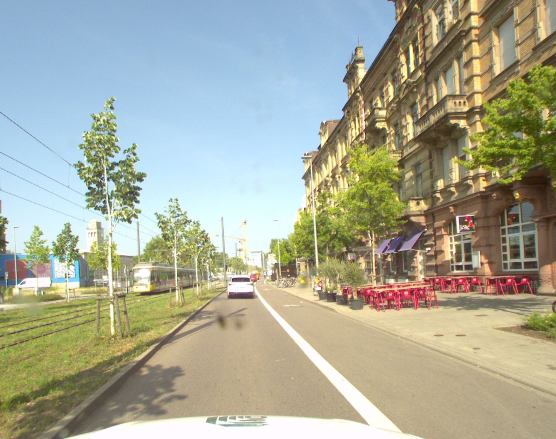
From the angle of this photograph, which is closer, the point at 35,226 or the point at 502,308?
the point at 502,308

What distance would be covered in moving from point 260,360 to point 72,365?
3339 millimetres

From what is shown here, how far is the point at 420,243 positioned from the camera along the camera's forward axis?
25.1m

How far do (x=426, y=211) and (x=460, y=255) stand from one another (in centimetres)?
322

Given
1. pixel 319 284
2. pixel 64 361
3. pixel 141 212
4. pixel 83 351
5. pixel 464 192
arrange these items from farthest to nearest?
1. pixel 319 284
2. pixel 464 192
3. pixel 141 212
4. pixel 83 351
5. pixel 64 361

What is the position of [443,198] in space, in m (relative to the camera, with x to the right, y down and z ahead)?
(8.83, -0.97, 22.08)

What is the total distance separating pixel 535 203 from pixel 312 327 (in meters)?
10.6

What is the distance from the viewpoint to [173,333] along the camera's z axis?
9.26 m

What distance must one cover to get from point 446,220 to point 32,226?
38665mm

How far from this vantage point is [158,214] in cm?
1854

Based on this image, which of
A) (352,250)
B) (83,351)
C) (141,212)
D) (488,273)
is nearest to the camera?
(83,351)

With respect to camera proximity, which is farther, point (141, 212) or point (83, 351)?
point (141, 212)

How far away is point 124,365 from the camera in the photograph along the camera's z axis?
558 centimetres

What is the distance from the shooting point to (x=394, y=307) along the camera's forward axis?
1360cm

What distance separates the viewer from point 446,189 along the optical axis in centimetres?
2158

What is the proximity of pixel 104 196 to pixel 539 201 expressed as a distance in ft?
50.7

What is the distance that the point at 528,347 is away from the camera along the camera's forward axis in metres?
7.04

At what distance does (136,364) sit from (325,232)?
25.8 meters

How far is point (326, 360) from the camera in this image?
21.3 feet

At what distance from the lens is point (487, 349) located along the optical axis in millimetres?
6983

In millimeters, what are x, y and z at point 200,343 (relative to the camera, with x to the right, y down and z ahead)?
(-1757, 2763, 7979)

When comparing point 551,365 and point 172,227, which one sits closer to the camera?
point 551,365

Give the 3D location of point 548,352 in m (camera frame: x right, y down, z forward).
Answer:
(4.47, 2.22, 6.59)
